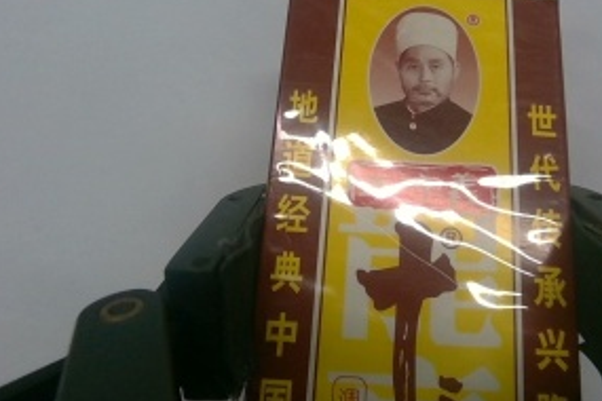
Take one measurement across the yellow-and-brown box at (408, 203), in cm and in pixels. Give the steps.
Real size ≈ 5.7 cm
Opposite edges: (269, 203), (567, 203)
Size in pixels = 567 - 269 = 298 px
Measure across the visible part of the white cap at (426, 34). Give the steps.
Real size ≈ 1.2 cm
Opposite edges: (398, 31), (457, 38)
Size in pixels = √((457 - 398)² + (38 - 31)²) = 59 px
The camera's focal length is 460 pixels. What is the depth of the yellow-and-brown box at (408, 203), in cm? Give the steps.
Depth = focal length · real size / size in pixels = 460 · 5.7 / 298 = 8.8 cm
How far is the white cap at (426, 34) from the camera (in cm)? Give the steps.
Depth = focal length · real size / size in pixels = 460 · 1.2 / 59 = 9.4 cm
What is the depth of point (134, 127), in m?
0.154
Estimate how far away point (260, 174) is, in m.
0.151
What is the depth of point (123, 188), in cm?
14.8
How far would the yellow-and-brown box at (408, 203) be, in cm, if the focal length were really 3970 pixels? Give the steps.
Depth = focal length · real size / size in pixels = 3970 · 5.7 / 298 = 75.9 cm
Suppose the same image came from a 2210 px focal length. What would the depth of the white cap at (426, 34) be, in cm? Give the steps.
Depth = focal length · real size / size in pixels = 2210 · 1.2 / 59 = 44.9 cm
